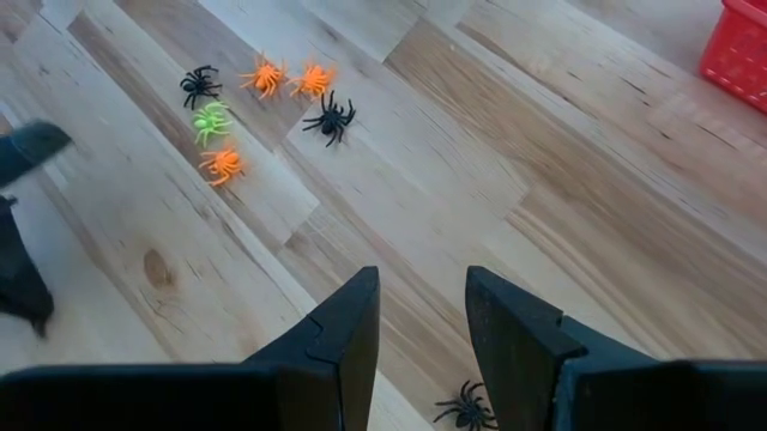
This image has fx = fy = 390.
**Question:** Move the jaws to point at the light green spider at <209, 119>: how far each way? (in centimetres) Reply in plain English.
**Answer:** 13.7cm to the left and 2.5cm up.

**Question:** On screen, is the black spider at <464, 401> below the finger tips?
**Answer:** Yes.

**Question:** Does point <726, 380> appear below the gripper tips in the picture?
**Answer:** Yes.

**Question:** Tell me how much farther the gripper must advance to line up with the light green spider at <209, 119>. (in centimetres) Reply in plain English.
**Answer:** Around 17.8cm to go.

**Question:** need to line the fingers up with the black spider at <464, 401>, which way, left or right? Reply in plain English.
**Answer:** Right, as far as I can tell.

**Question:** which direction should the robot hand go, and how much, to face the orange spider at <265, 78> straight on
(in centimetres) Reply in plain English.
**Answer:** 9.6cm to the left and 5.2cm up should do it.

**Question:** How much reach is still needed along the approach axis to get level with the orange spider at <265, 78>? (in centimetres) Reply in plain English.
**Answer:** Estimated 18.0cm.

